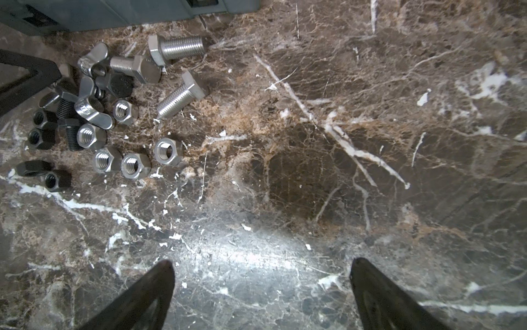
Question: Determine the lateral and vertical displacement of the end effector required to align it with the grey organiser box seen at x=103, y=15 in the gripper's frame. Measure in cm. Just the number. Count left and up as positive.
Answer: 16.5, 13.0

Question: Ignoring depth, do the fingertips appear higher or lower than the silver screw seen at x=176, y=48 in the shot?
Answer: lower

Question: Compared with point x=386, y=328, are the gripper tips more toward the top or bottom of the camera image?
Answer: top

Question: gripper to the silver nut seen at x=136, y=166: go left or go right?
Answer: left

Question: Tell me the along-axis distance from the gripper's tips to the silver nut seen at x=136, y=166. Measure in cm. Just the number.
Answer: 11.3

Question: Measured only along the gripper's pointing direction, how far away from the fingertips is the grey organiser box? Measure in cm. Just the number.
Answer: 16.8

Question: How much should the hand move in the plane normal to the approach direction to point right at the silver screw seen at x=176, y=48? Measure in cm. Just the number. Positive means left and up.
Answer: 8.4, 10.0

